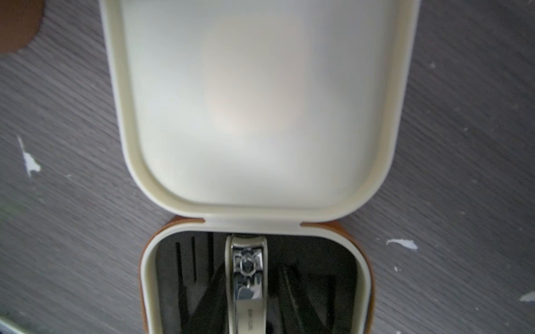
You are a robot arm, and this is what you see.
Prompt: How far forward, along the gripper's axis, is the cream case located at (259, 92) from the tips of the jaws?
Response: 1.4 cm.

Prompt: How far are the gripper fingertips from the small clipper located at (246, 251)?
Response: 2.3 cm.

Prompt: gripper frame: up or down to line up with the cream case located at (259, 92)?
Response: Up.

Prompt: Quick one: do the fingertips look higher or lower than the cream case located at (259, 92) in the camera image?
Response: Lower.

